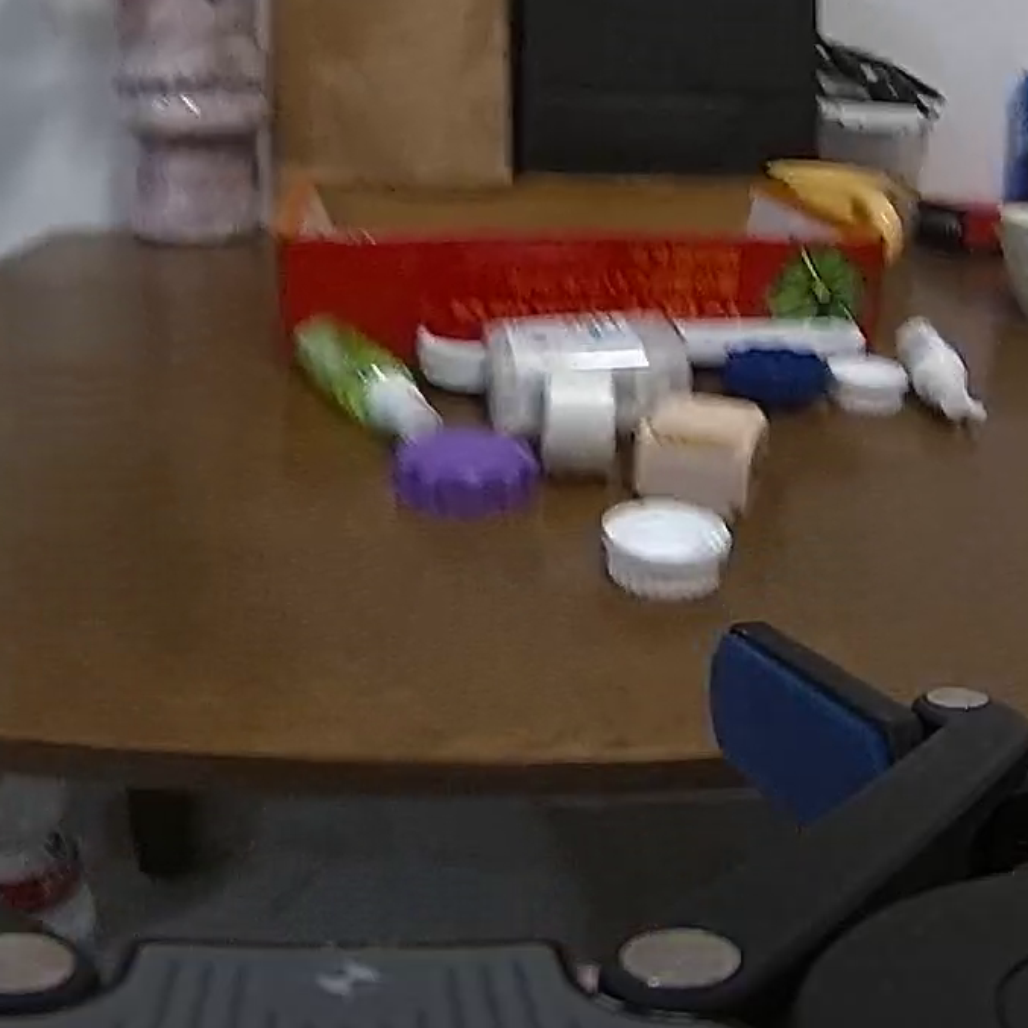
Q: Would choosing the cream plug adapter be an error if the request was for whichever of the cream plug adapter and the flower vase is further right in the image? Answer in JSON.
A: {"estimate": "no"}
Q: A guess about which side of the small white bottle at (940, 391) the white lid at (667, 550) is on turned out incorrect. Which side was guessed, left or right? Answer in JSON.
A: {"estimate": "right"}
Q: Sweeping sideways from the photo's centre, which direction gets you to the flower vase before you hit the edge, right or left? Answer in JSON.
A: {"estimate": "left"}
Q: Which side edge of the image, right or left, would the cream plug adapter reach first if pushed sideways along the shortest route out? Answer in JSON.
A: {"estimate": "right"}
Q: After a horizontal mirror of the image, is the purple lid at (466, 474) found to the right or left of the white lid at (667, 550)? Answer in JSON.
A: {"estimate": "right"}
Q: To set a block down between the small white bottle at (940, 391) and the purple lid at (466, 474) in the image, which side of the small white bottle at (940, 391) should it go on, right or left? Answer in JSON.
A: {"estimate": "left"}
